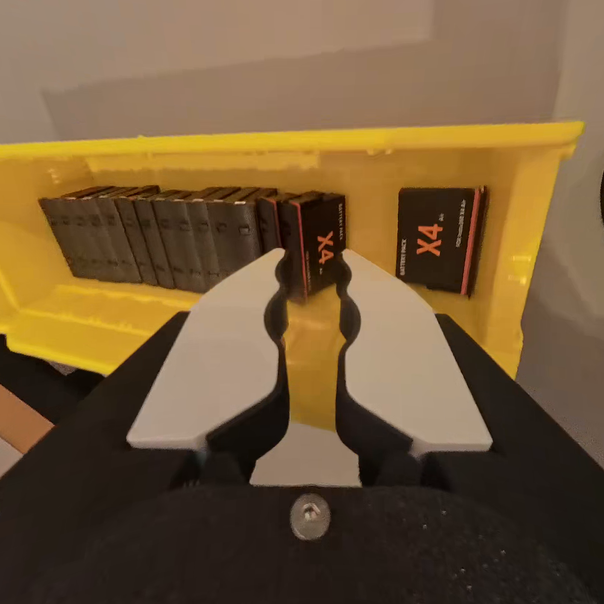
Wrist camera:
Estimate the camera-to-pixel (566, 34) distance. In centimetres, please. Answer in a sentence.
Pixel (566, 34) sits 12.4 centimeters from the camera.

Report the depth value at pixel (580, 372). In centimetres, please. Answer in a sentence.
The camera sees pixel (580, 372) at a depth of 19.2 centimeters.

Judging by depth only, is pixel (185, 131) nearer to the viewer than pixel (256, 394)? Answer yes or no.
No

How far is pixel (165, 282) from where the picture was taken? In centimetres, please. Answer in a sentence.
The z-distance from the camera to pixel (165, 282) is 21.8 centimeters.

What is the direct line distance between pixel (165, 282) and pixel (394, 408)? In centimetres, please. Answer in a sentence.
Pixel (394, 408) lies at a distance from pixel (165, 282) of about 18.4 centimeters.

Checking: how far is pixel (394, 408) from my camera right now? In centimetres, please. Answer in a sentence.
The depth of pixel (394, 408) is 7.0 centimeters.

